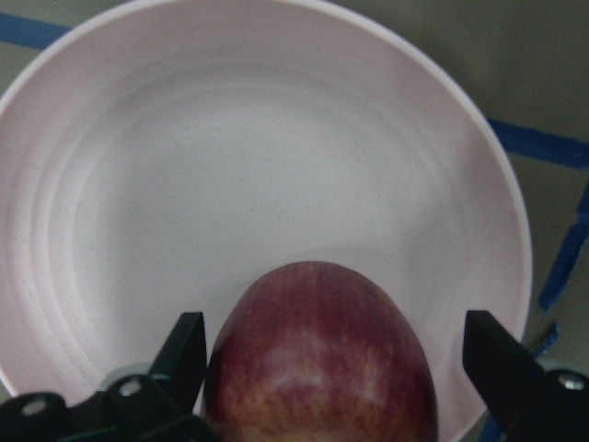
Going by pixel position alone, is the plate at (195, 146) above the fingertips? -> Yes.
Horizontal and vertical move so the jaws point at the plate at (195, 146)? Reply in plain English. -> The offset is 2.0 inches to the left and 2.5 inches up.
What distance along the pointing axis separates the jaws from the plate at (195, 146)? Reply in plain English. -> 0.4 inches along the approach axis.
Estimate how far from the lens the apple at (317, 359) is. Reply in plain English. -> Estimated at 4.7 inches.
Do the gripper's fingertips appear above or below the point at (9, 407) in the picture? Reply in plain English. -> The gripper's fingertips appear above the point at (9, 407) in the picture.
